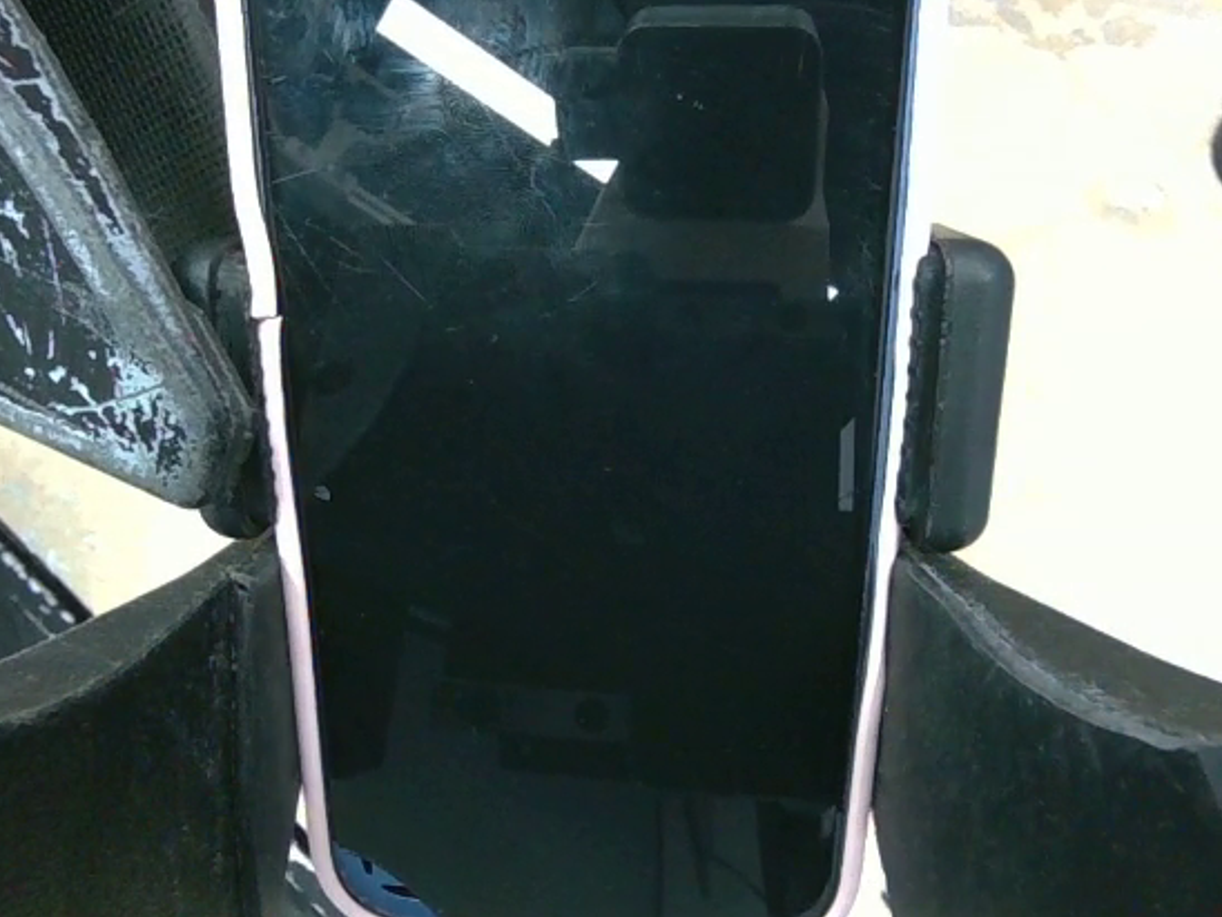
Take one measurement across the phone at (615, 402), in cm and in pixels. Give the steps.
Real size ≈ 7.2 cm
Edges: (266, 402), (899, 402)
Size in the image = 899 − 266 = 633 px
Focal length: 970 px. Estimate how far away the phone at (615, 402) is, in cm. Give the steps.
Depth = focal length × real size / size in the image = 970 × 7.2 / 633 = 11.0 cm
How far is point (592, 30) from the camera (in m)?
0.101
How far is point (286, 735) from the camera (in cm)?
11.8
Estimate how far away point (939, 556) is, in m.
0.114
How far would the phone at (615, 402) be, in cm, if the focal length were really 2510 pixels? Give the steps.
Depth = focal length × real size / size in the image = 2510 × 7.2 / 633 = 28.5 cm
